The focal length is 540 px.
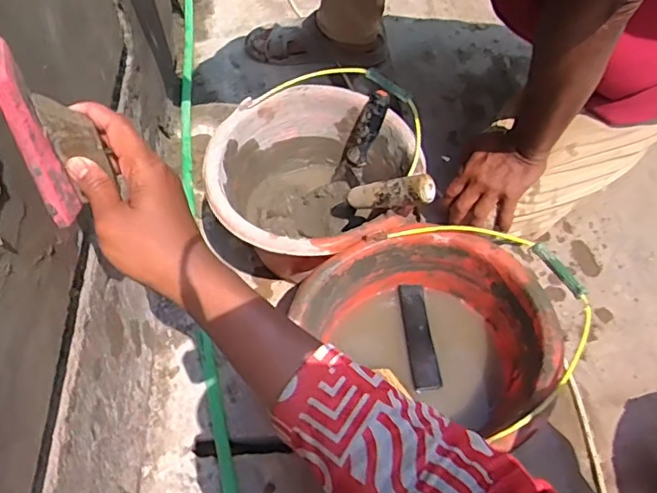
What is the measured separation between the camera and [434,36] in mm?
1215

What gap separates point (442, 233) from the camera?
2.164 feet

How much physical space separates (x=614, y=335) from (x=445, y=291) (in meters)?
0.310

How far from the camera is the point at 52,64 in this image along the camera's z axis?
18.79 inches

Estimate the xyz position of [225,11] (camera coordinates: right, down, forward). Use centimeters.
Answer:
(-23.9, -54.3, 125.9)

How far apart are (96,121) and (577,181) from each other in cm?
64.8

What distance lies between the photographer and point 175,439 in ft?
2.390

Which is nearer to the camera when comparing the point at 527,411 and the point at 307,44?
the point at 527,411

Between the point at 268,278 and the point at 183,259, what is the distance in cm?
51.0

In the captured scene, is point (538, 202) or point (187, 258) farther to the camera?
point (538, 202)

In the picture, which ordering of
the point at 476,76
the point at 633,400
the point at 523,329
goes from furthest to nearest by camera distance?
the point at 476,76
the point at 633,400
the point at 523,329

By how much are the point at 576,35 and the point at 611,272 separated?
462mm

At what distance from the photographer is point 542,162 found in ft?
2.496

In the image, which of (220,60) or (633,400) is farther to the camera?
(220,60)

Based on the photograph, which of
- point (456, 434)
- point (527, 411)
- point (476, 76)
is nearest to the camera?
point (456, 434)

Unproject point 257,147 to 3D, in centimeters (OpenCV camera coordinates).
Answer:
(-10.9, -15.1, 82.9)

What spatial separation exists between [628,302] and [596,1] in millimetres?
535

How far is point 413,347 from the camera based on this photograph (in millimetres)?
691

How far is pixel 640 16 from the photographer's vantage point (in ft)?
3.098

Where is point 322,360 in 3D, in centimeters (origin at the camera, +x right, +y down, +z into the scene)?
(-0.4, 7.7, 36.8)

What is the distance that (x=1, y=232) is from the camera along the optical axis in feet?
1.248

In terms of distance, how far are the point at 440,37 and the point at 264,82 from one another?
41.8 cm

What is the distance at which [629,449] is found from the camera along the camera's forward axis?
734 mm
